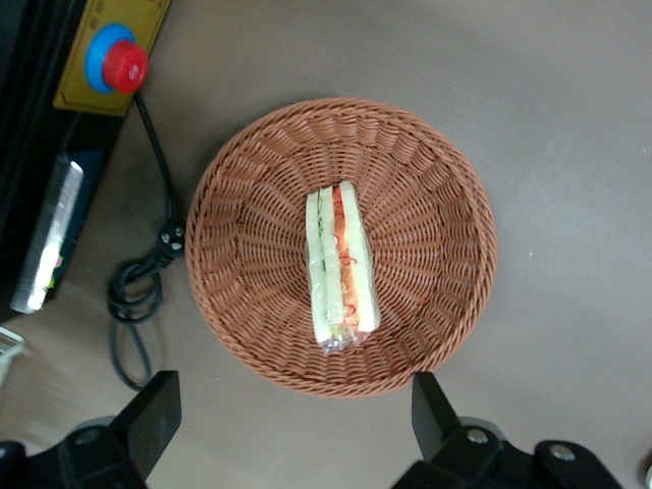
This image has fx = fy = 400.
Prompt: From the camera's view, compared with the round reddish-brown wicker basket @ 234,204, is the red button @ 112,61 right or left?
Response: Left.

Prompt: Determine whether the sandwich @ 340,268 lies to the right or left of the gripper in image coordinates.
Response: Right.

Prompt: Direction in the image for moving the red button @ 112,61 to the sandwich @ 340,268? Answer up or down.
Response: Down.

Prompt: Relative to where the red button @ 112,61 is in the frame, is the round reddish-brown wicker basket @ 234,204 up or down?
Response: Down.

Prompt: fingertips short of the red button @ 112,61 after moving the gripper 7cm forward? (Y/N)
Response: Y.

